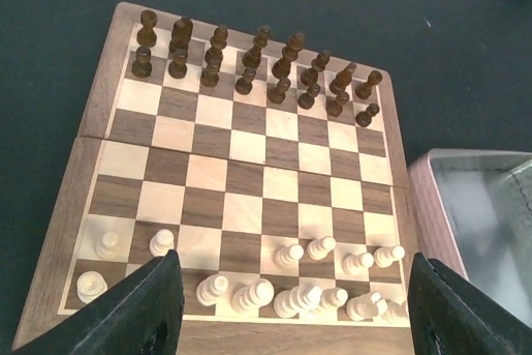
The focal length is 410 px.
The distance separating the opposing chessmen at (366, 116) from the fingertips is 310 millimetres.
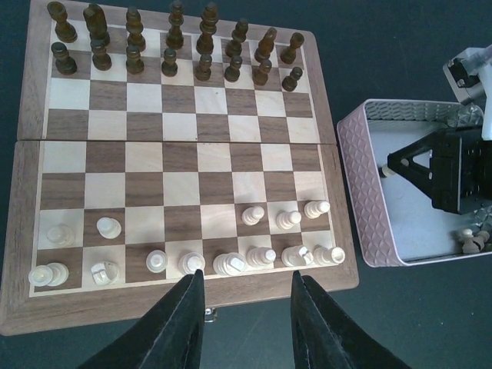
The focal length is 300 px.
The distance separating the opposing chessmen at (65, 64) from the fingertips is 258 millimetres.
